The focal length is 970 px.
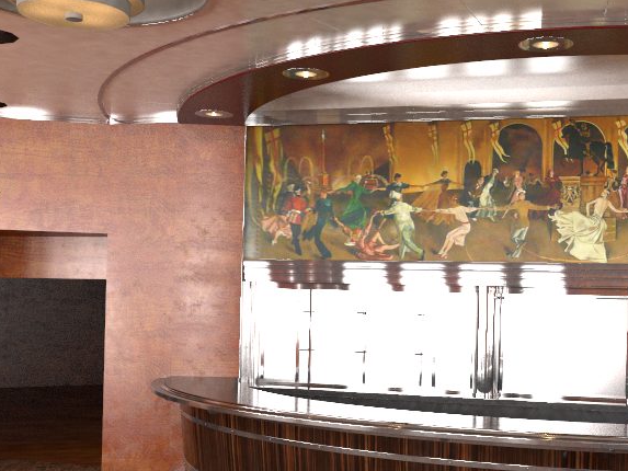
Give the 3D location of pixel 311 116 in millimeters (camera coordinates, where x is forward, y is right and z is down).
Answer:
(9564, -19, -1149)

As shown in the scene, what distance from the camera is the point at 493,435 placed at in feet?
18.8

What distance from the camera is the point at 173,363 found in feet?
31.5

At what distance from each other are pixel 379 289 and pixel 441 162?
137 centimetres

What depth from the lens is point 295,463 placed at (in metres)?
6.76

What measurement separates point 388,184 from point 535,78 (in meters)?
1.70

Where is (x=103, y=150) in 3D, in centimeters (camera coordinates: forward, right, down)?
(997, -212, -85)

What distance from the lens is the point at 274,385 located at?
31.4 ft

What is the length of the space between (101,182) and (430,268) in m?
3.44

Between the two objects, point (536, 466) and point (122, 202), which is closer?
point (536, 466)

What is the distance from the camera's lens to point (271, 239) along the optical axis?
9.67 meters

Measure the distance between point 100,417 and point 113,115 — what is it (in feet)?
22.2

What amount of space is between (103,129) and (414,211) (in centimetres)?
327

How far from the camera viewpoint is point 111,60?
24.9 ft

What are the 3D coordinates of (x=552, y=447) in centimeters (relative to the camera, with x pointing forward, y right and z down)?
(582, 146, 129)

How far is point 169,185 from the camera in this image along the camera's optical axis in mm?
9742

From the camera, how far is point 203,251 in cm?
968

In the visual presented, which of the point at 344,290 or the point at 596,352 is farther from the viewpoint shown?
the point at 344,290

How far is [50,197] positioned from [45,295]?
442 inches

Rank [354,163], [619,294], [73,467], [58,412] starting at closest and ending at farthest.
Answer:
1. [619,294]
2. [354,163]
3. [73,467]
4. [58,412]

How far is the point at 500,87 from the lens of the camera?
29.3ft

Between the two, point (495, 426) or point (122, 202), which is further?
point (122, 202)

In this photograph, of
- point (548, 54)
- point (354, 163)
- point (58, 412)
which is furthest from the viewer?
point (58, 412)
